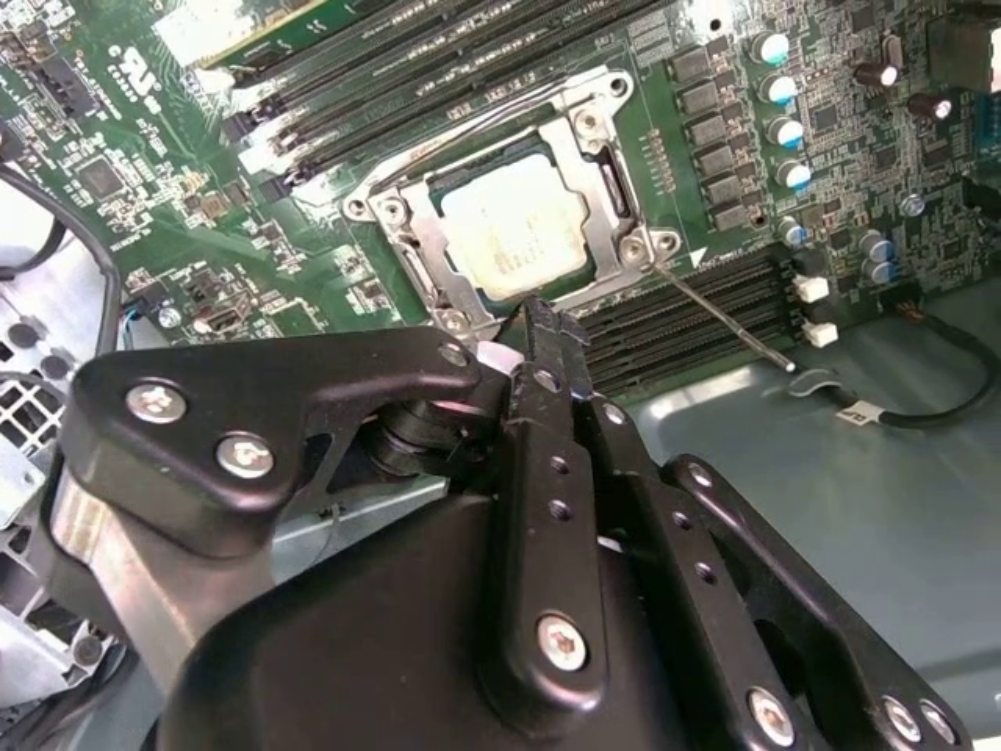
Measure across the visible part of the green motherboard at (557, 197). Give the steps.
Actual size: about 31.0 cm
Opposite edges: (60, 197), (961, 197)
Size in pixels = 961 - 60 = 901 px
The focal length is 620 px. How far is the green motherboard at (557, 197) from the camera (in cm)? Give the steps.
Depth = focal length * actual size / size in pixels = 620 * 31.0 / 901 = 21.3 cm
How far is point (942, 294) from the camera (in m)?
0.231
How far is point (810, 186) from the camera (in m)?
0.208
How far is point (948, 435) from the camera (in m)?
0.189
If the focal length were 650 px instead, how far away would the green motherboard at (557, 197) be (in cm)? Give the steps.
Depth = focal length * actual size / size in pixels = 650 * 31.0 / 901 = 22.4 cm
